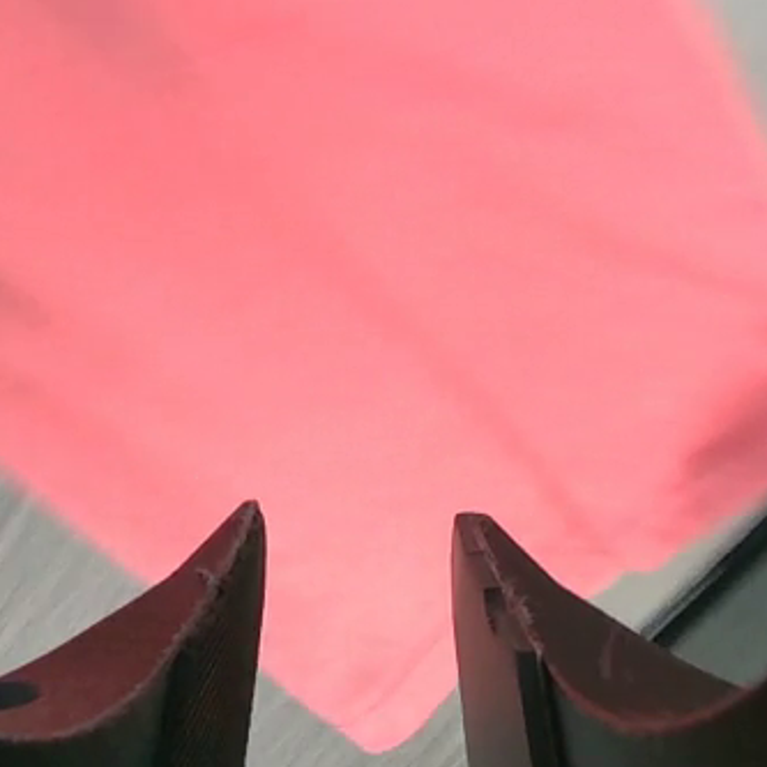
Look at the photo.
How far must the arm move sideways so the gripper is aligned with the coral cloth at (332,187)?
Answer: left 1.0 cm
What forward advance puts the fingertips level with the coral cloth?
Answer: 12.3 cm
